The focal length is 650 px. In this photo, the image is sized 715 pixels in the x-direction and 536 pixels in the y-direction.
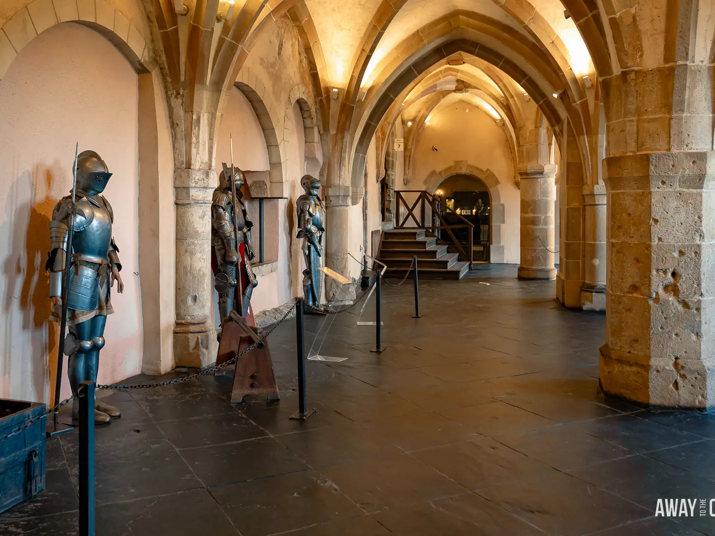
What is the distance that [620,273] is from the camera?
14.0 ft

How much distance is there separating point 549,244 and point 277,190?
6982 mm

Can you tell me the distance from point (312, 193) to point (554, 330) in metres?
3.22

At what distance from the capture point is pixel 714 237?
4.07 metres

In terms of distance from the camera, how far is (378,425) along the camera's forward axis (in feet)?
12.5

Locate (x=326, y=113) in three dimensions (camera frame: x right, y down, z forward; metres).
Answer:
(-0.42, -2.07, 8.69)

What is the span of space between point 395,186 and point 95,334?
522 inches

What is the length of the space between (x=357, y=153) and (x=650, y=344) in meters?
5.92

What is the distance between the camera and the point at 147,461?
10.7 ft

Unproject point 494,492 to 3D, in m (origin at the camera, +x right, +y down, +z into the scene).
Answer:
(0.60, 0.99, 2.85)

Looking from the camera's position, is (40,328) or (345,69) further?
(345,69)

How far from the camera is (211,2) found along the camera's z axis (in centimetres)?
487

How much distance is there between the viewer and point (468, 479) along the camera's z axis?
2991 millimetres

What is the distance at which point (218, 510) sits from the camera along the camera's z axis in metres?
2.70

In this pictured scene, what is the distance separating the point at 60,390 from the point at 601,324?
5.80m

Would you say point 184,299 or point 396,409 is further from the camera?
point 184,299

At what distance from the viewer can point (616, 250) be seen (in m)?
4.29

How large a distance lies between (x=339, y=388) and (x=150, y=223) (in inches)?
78.1

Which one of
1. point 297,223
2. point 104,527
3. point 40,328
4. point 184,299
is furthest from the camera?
point 297,223

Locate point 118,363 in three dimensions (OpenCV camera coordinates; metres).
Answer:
(-1.79, 0.72, 4.89)

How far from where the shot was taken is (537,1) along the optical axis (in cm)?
785

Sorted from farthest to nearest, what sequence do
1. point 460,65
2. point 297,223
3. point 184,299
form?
point 460,65 → point 297,223 → point 184,299
